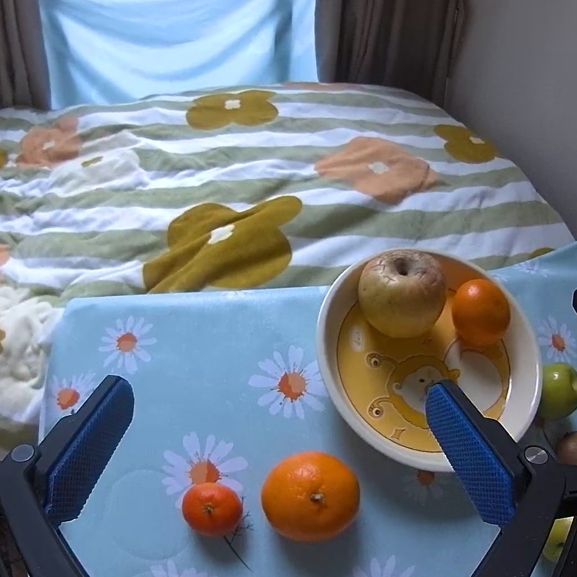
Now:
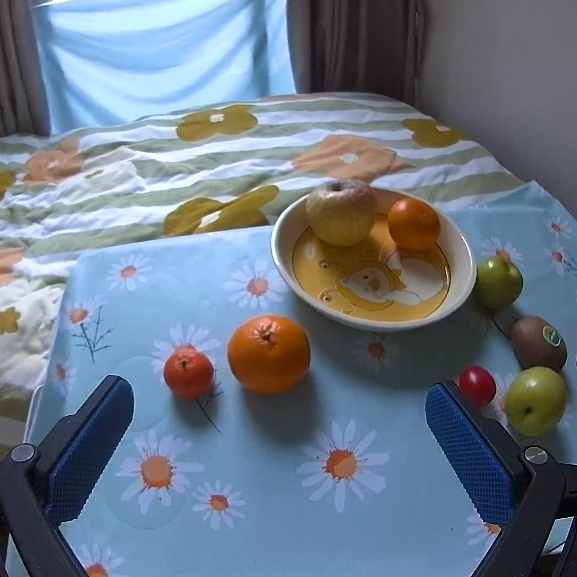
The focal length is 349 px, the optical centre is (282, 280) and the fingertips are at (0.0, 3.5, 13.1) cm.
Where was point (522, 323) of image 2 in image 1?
[572, 441]
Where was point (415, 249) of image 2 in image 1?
[479, 344]
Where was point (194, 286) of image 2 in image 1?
[213, 378]
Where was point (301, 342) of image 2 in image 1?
[352, 497]
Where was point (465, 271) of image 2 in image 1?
[528, 379]
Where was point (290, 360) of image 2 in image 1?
[339, 518]
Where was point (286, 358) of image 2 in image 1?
[335, 518]
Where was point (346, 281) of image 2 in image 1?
[400, 386]
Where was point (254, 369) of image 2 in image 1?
[296, 527]
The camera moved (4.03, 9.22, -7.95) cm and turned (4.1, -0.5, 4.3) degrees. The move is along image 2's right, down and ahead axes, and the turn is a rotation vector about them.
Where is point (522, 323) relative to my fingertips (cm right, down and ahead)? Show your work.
Same point in image 1: (572, 441)
Lens distortion: too large to triangulate
Depth by eye ~ 25.6 cm
Right of the camera ~ 21.5 cm
Down from the camera ~ 3.9 cm
From the fingertips = (right, down, depth) - fingertips = (21.5, 3.9, 25.6) - (0.0, 3.5, 13.1) = (21.5, 0.4, 12.5) cm
If I closed now, would that point be between the fingertips? no
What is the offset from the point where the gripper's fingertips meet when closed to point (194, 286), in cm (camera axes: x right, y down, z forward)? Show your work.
Same point in image 1: (213, 378)
Lens distortion: small
Corrected for the turn = (213, 378) rotated by (-4.1, 0.5, -4.3) degrees = (223, 410)
Parallax in y = 410 - 286 = 124 px
Pixels from centre = 410 - 280 = 130 px
Depth = (focal length * move down - pixels from centre * move ahead) / parallax = (349 * 9.22 - 130 * (-7.95)) / 124 = (3217.78 - (-1033.5)) / 124 = 4251.28 / 124 = 34.3 cm
Right of the camera ~ -8.8 cm
Down from the camera ~ 0.6 cm
From the fingertips = (right, down, depth) - fingertips = (-8.8, 0.6, 34.3) - (0.0, 3.5, 13.1) = (-8.8, -2.9, 21.2) cm
If I closed now, would that point be between the fingertips? no
